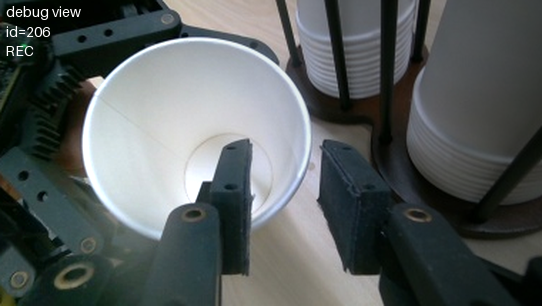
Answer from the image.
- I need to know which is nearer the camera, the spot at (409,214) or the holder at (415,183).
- The spot at (409,214)
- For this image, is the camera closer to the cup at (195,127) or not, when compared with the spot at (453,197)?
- Yep
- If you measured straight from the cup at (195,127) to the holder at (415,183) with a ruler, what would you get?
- 127 mm
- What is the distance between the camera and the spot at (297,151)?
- 91 mm
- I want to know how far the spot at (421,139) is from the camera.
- 162 mm
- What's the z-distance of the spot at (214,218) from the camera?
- 64 mm
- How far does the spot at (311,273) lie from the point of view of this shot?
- 178 mm
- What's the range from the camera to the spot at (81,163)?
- 125 mm
